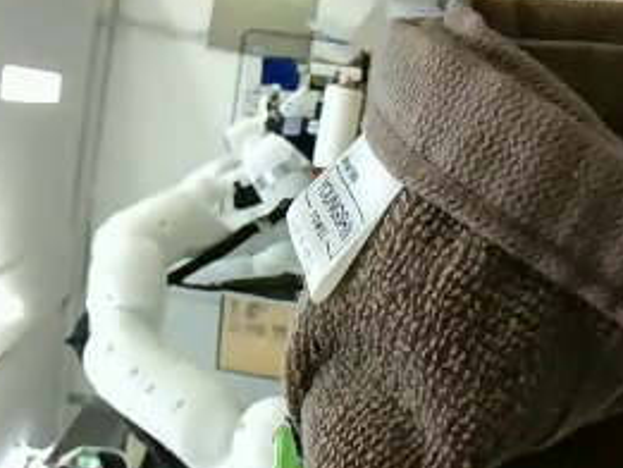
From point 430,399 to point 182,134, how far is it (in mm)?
5421

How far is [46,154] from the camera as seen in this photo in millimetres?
5010

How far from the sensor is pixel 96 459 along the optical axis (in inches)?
100.07

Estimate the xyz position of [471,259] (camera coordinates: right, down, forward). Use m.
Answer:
(0.020, 0.003, 0.110)

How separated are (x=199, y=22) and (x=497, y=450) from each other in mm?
5448

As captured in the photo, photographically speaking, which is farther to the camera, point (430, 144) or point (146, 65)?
point (146, 65)

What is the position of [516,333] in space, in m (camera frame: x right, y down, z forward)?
(0.026, 0.013, 0.108)

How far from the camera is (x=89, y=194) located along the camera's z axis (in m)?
5.485

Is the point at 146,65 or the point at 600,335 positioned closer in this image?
the point at 600,335

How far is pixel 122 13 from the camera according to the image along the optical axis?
5340 millimetres

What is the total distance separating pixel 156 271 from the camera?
1.256 metres

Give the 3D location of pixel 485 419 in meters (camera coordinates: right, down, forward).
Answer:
(0.022, 0.024, 0.108)

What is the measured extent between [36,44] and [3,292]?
1376 millimetres

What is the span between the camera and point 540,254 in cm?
10.7

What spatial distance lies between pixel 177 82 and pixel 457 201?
543.0 cm

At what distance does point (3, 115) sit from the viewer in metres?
4.267

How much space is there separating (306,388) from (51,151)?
5208 millimetres

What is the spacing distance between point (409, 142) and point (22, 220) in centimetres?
491.1

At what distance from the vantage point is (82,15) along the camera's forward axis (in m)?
5.284

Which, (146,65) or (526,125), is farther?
(146,65)

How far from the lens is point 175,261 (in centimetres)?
131.9
